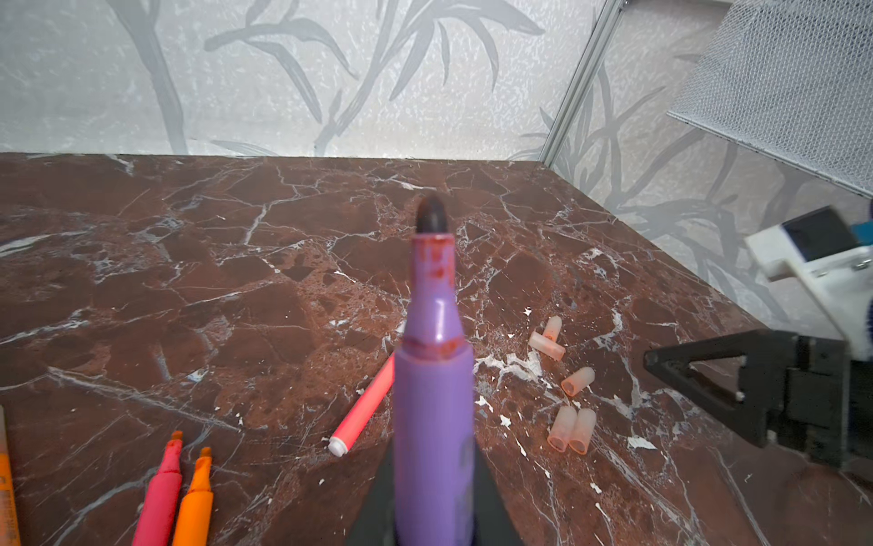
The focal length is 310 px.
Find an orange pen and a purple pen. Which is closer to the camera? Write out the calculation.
Orange pen: at (192, 526), depth ≈ 16.7 cm
Purple pen: at (434, 442), depth ≈ 5.9 cm
Depths: 5.9 < 16.7
Closer to the camera: purple pen
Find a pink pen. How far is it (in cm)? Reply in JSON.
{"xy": [162, 497], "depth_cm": 17.1}
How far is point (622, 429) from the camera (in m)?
0.289
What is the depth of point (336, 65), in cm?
50.1
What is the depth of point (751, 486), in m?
0.280
